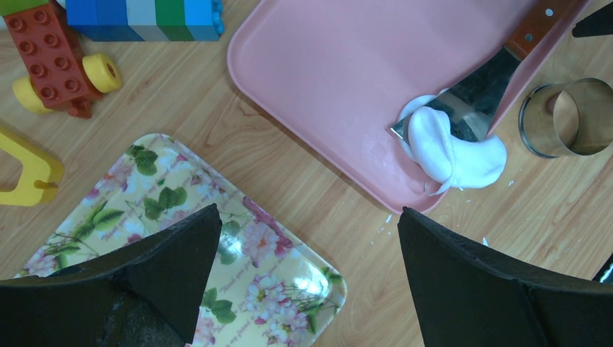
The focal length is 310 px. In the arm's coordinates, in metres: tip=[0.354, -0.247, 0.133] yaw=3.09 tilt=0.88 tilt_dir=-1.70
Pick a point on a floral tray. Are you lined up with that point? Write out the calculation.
Floral tray: at (273, 300)
Going straight down, the gripper lands at: (296, 194)
Gap right in the image ≈ -0.018 m
Gap up in the image ≈ -0.091 m
Image right, in the arm's axes = (cos(yaw), sin(yaw)) = (cos(3.09), sin(3.09)) = (-0.999, 0.052)
Image up, in the arm's axes = (-sin(yaw), cos(yaw)) = (-0.052, -0.999)
Move = gap right * image right + gap up * image up = -0.018 * (-0.999, 0.052) + (-0.091) * (-0.052, -0.999) = (0.023, 0.090) m
New position = tip + move = (0.354, -0.247) + (0.023, 0.090) = (0.377, -0.157) m
Length of the move = sqrt(0.023^2 + 0.090^2) = 0.093 m
Lined up (within 0.02 m)? 0.093 >= 0.02, so no
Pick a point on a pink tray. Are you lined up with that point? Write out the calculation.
Pink tray: at (332, 61)
Going straight down, the gripper lands at: (296, 194)
Gap right in the image ≈ 0.030 m
Gap up in the image ≈ 0.114 m
Image right, in the arm's axes = (cos(yaw), sin(yaw)) = (cos(3.09), sin(3.09)) = (-0.999, 0.052)
Image up, in the arm's axes = (-sin(yaw), cos(yaw)) = (-0.052, -0.999)
Move = gap right * image right + gap up * image up = 0.030 * (-0.999, 0.052) + 0.114 * (-0.052, -0.999) = (-0.036, -0.112) m
New position = tip + move = (0.354, -0.247) + (-0.036, -0.112) = (0.318, -0.359) m
Length of the move = sqrt((-0.036)^2 + (-0.112)^2) = 0.118 m
Lined up (within 0.02 m)? 0.118 >= 0.02, so no
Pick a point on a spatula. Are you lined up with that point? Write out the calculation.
Spatula: at (469, 103)
Going straight down, the gripper lands at: (296, 194)
Gap right in the image ≈ 0.147 m
Gap up in the image ≈ 0.081 m
Image right, in the arm's axes = (cos(yaw), sin(yaw)) = (cos(3.09), sin(3.09)) = (-0.999, 0.052)
Image up, in the arm's axes = (-sin(yaw), cos(yaw)) = (-0.052, -0.999)
Move = gap right * image right + gap up * image up = 0.147 * (-0.999, 0.052) + 0.081 * (-0.052, -0.999) = (-0.151, -0.073) m
New position = tip + move = (0.354, -0.247) + (-0.151, -0.073) = (0.203, -0.320) m
Length of the move = sqrt((-0.151)^2 + (-0.073)^2) = 0.168 m
Lined up (within 0.02 m)? 0.168 >= 0.02, so no
